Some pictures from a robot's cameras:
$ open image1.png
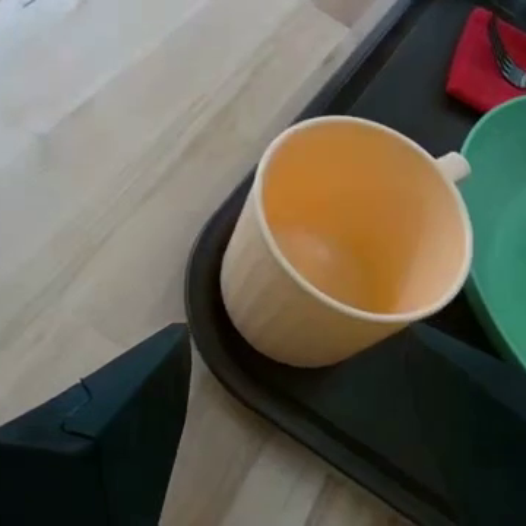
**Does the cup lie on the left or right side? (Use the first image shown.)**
right

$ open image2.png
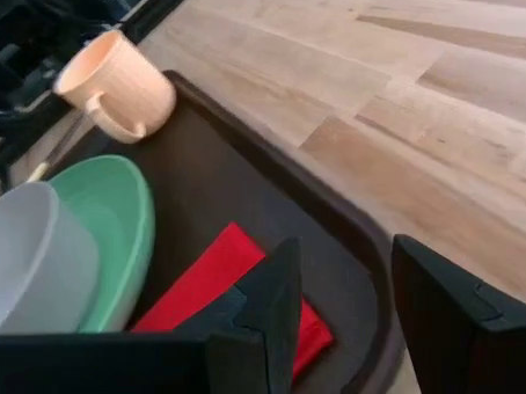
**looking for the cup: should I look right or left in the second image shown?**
left

